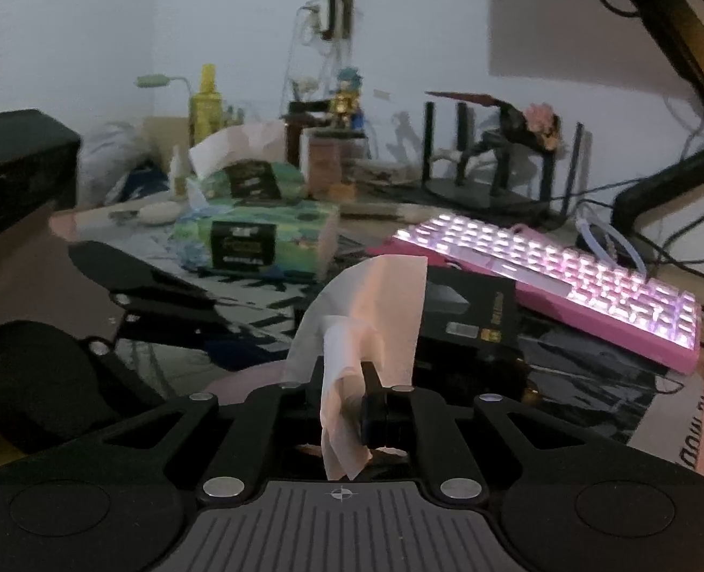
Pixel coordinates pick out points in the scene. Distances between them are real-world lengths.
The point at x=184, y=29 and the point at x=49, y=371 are 181.0 centimeters apart.
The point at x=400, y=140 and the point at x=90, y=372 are 79.3 centimeters apart.
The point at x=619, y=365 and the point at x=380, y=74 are 76.0 centimeters apart.
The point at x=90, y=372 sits 11.1 centimeters from the camera.
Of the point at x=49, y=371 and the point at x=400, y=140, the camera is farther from the point at x=400, y=140.
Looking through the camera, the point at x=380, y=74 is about 78.6 centimeters away.
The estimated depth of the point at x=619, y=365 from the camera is 24.0 centimeters.
